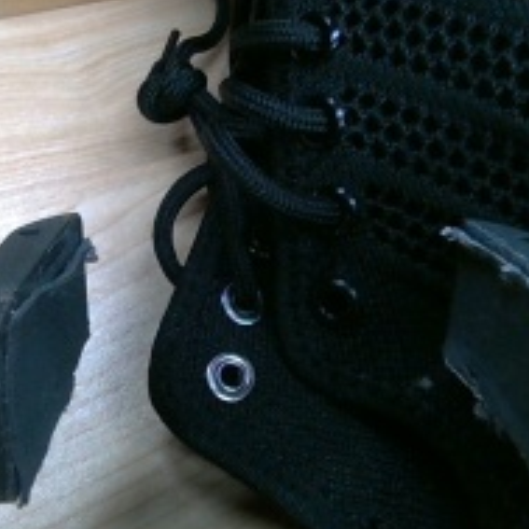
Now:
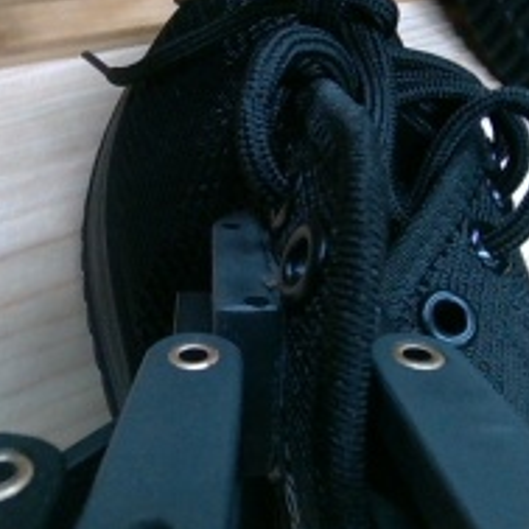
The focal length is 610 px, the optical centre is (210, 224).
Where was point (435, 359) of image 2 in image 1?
on the gripper
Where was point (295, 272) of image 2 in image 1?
on the gripper
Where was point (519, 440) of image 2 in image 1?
on the gripper
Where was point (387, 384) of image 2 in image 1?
on the gripper
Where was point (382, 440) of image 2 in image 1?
on the gripper
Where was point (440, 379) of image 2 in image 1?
on the gripper
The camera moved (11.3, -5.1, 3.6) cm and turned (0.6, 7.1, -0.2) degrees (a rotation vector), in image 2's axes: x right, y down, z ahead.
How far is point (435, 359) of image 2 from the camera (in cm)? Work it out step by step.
Match in image 1: it moves with the camera, so can't triangulate
Depth ≈ 7.4 cm
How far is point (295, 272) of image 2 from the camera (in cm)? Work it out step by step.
Match in image 1: it moves with the camera, so can't triangulate
Depth ≈ 8.7 cm
